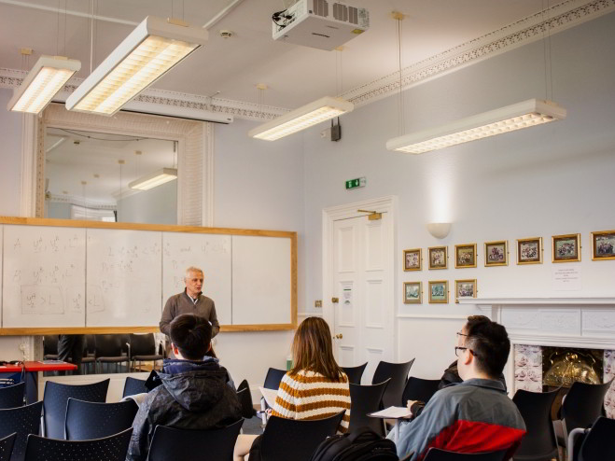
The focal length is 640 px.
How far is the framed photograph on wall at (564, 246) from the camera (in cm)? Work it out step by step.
Edge pixels: (566, 234), (566, 262)
Real size ≈ 24.2 cm
Apparent size = 262 - 234 = 28 px
Depth = focal length * real size / apparent size = 640 * 24.2 / 28 = 553.1 cm
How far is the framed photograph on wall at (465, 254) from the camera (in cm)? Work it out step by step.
Edge pixels: (465, 244), (465, 268)
Real size ≈ 24.1 cm
Apparent size = 268 - 244 = 24 px
Depth = focal length * real size / apparent size = 640 * 24.1 / 24 = 642.7 cm
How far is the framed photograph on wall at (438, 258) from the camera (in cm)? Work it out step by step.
Edge pixels: (438, 246), (438, 269)
Real size ≈ 24.9 cm
Apparent size = 269 - 246 = 23 px
Depth = focal length * real size / apparent size = 640 * 24.9 / 23 = 692.9 cm
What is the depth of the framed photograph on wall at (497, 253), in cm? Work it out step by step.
Edge pixels: (496, 241), (496, 266)
Real size ≈ 24.1 cm
Apparent size = 266 - 241 = 25 px
Depth = focal length * real size / apparent size = 640 * 24.1 / 25 = 617.0 cm
